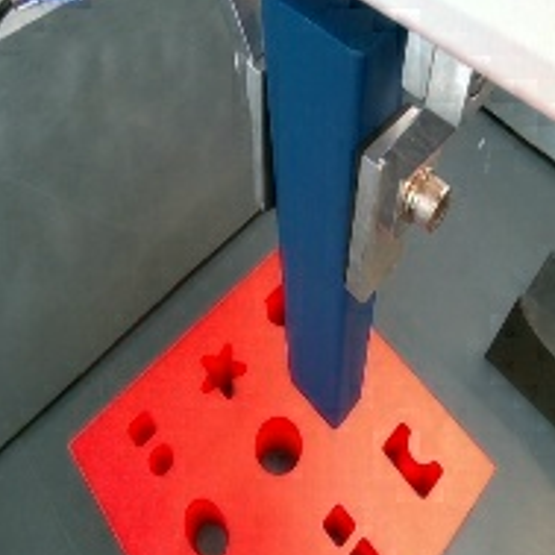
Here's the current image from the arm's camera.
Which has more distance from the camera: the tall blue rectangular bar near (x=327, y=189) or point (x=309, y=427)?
Point (x=309, y=427)
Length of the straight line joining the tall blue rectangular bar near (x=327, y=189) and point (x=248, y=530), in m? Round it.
0.24m
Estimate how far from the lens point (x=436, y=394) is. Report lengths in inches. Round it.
16in
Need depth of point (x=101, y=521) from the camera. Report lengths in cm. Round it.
36cm
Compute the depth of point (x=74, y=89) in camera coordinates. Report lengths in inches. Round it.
16in
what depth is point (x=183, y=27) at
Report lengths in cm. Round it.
45cm
